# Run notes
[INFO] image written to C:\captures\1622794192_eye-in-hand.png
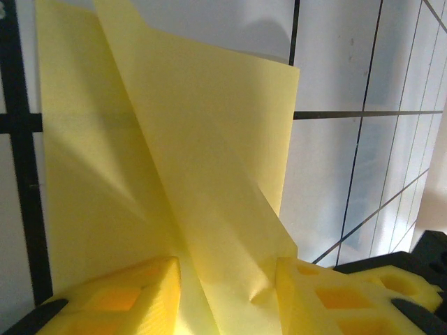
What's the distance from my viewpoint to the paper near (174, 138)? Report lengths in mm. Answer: 78 mm
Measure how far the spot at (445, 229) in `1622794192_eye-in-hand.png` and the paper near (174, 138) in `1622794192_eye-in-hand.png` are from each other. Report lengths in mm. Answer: 656 mm
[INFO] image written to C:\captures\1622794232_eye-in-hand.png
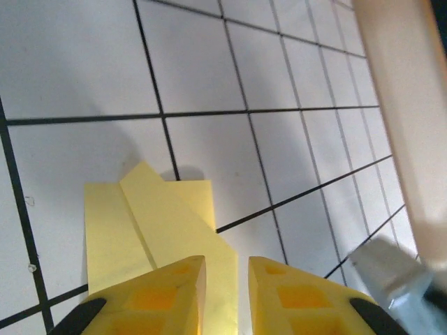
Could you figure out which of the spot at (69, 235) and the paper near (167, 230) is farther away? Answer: the paper near (167, 230)
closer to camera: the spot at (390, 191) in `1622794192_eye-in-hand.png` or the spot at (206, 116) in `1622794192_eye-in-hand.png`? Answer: the spot at (206, 116) in `1622794192_eye-in-hand.png`
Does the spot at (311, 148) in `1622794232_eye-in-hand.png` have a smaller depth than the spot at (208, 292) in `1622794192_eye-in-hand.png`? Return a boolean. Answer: false
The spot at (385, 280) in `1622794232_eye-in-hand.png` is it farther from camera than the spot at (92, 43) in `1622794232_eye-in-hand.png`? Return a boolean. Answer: false
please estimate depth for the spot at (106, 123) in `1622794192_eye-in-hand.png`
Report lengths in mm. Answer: 69 mm
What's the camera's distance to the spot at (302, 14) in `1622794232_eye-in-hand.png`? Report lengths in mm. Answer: 400 mm
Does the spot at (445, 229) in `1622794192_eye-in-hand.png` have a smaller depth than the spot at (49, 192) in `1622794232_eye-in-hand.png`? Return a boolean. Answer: false
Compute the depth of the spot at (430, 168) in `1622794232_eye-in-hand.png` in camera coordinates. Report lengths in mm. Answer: 552 mm
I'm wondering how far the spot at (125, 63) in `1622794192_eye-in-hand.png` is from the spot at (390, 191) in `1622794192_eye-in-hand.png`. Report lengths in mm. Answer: 323 mm
